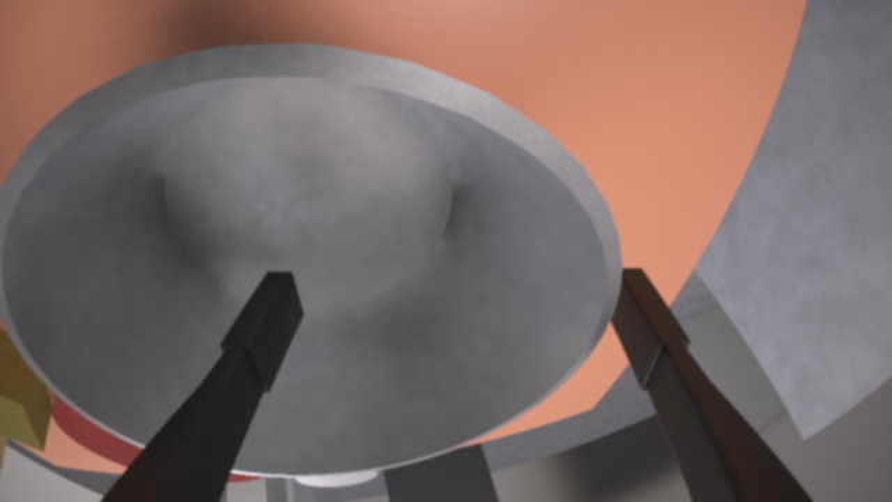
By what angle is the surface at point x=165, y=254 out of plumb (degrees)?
18

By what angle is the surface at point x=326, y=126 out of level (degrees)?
0

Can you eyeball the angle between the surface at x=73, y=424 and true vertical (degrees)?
79

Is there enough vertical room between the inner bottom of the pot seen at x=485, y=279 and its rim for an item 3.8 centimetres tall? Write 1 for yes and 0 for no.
1

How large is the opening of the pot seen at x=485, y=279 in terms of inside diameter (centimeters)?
16.0

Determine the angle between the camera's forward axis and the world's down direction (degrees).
46

